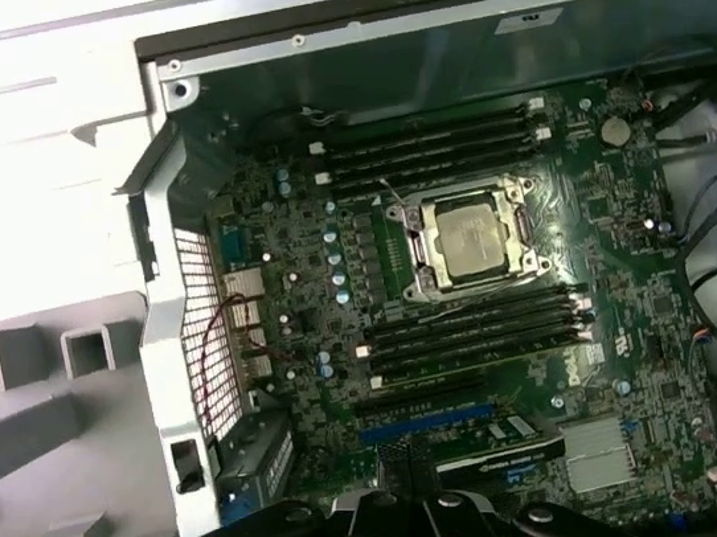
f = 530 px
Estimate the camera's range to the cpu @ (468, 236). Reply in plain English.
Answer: The cpu @ (468, 236) lies at roughly 13.6 inches from the camera.
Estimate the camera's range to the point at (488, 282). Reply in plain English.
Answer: The point at (488, 282) lies at roughly 13.7 inches from the camera.
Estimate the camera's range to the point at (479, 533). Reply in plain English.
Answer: The point at (479, 533) lies at roughly 3.8 inches from the camera.
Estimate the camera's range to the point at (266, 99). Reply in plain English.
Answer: The point at (266, 99) lies at roughly 10.8 inches from the camera.
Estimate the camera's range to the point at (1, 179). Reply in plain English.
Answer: The point at (1, 179) lies at roughly 14.9 inches from the camera.
